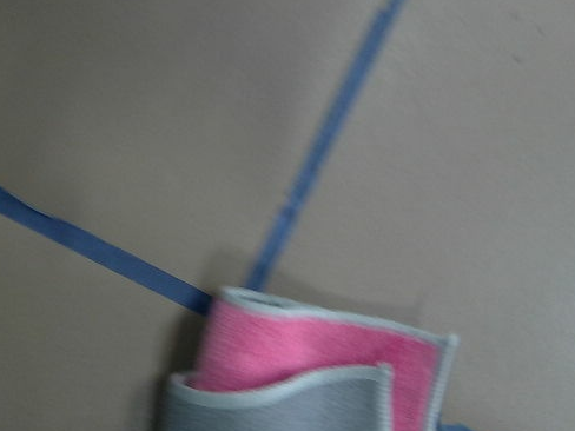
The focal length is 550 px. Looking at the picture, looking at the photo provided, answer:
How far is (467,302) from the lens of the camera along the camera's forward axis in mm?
289

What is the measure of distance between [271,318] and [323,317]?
26mm

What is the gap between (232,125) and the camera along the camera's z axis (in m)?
0.24

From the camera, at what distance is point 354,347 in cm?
26.9

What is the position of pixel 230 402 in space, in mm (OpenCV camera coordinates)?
(-26, 85, 246)

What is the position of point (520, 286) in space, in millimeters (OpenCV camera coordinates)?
(124, 38, 300)

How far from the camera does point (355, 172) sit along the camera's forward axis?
26.4 centimetres

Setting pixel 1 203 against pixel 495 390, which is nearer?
pixel 1 203

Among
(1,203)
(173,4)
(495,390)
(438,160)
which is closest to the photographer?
(1,203)

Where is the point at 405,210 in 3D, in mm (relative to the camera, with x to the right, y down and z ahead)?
(58, -3, 275)

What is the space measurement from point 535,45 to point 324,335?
0.18 meters

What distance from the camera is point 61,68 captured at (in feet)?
0.72

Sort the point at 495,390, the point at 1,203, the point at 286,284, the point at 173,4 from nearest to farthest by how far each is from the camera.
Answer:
the point at 1,203, the point at 173,4, the point at 286,284, the point at 495,390

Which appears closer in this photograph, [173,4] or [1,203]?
[1,203]

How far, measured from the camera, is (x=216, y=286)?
24.5cm

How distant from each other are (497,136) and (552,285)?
0.09m

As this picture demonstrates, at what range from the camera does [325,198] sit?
0.855 feet

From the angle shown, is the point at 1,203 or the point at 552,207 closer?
the point at 1,203

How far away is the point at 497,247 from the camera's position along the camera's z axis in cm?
29.4

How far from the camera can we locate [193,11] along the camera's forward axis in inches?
9.26

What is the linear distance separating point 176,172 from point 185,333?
71 millimetres

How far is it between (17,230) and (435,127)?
7.81 inches

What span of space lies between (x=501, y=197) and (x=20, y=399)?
24.8cm
